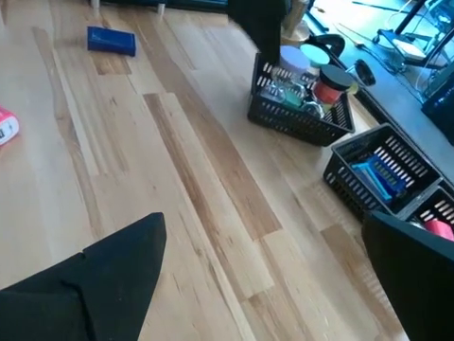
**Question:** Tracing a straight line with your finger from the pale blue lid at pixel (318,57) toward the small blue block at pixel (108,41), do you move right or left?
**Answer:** Left.

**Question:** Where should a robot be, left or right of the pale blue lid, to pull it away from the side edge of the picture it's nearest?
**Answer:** Left.

